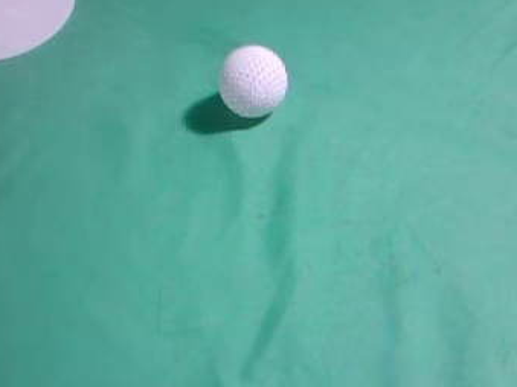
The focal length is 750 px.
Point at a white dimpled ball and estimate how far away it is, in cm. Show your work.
Location: (253, 73)
Endpoints: (253, 46), (253, 118)
Apparent size = 118 - 46 = 72 px
True size ≈ 4.0 cm
Distance = focal length × true size / apparent size = 750 × 4.0 / 72 = 41.7 cm
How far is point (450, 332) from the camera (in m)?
0.340
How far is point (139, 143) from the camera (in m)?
0.462
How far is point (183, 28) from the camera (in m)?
0.531
